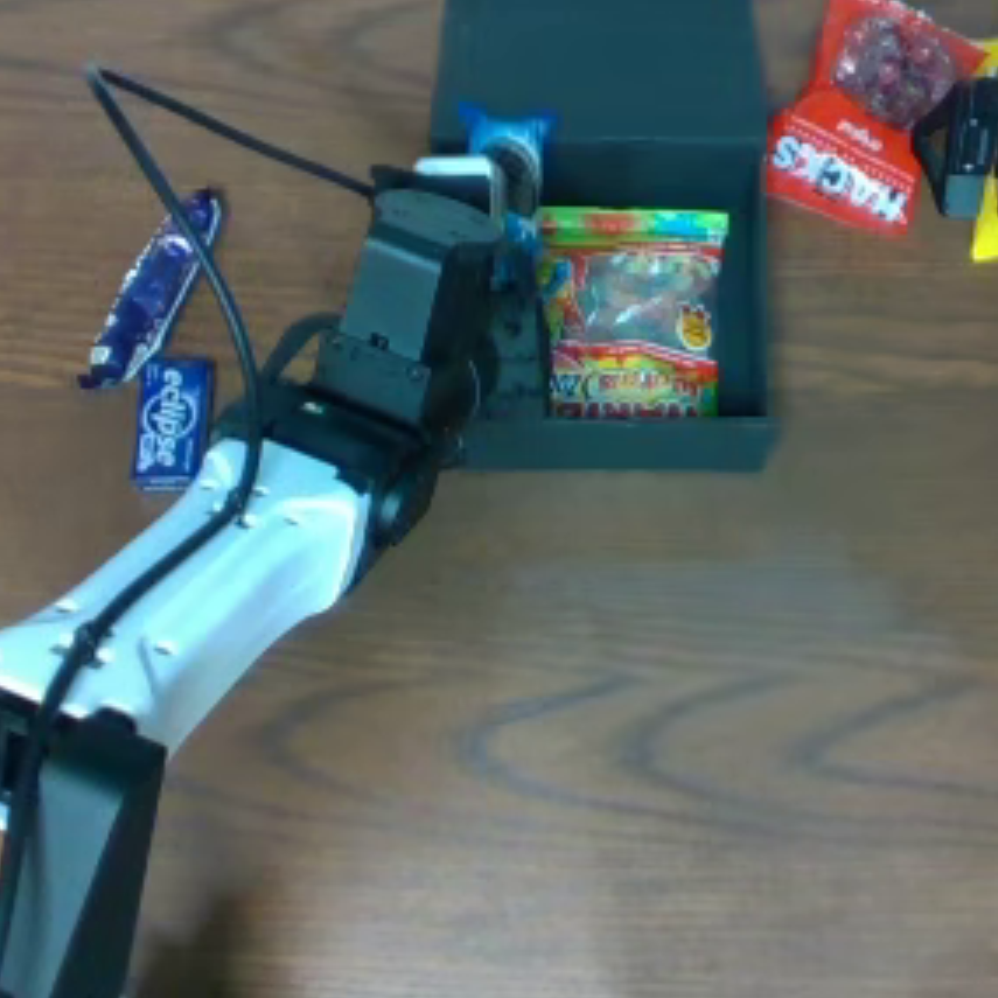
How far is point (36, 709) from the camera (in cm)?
46.2
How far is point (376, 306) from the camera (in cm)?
66.0
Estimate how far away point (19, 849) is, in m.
0.441
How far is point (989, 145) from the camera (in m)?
0.775
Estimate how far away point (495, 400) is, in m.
0.803
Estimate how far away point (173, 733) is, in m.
0.518
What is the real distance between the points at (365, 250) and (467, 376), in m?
0.109
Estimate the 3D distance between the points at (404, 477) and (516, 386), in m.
0.162
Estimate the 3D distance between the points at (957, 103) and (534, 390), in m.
0.249
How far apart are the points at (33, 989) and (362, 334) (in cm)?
30.9
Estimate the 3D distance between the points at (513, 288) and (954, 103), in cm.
23.5
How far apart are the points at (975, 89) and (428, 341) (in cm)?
29.6
